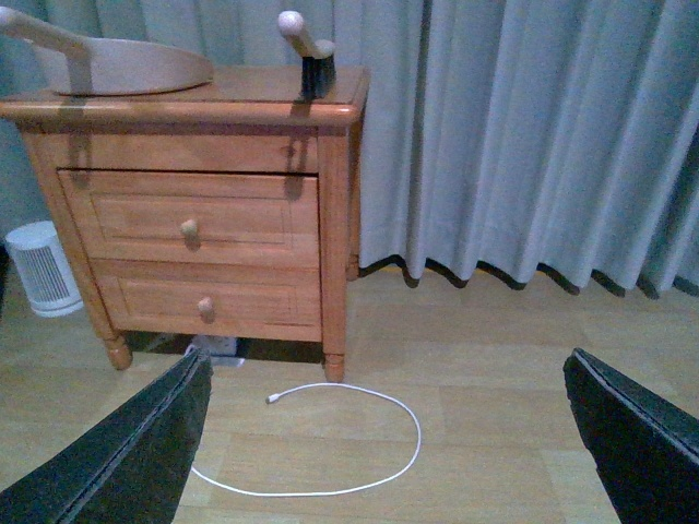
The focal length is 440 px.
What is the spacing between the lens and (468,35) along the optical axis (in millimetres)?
815

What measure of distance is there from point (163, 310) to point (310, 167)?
37.4cm

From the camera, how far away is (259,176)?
606 millimetres

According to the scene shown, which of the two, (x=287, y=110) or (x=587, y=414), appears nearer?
(x=587, y=414)

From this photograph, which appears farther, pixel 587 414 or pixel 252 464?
pixel 252 464

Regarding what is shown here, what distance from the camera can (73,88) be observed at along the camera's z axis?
0.58 m

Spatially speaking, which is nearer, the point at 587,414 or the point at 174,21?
the point at 587,414

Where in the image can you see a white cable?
(342,385)

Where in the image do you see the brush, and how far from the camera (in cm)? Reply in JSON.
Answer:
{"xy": [311, 60], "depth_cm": 57.6}

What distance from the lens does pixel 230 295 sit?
72.2 cm

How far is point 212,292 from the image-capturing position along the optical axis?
2.362 feet

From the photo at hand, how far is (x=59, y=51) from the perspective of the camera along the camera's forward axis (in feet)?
1.80

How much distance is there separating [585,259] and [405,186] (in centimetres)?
44.6

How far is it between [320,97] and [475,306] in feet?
2.22

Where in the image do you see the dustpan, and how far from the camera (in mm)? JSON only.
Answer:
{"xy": [115, 64], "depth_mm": 570}

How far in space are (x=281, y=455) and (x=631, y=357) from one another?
738 millimetres

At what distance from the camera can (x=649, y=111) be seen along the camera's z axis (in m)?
0.84

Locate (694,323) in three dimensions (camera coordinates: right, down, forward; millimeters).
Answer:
(794, 130, 991)

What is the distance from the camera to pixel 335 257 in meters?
0.67

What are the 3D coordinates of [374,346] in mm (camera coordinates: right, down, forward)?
(53, 171, 935)
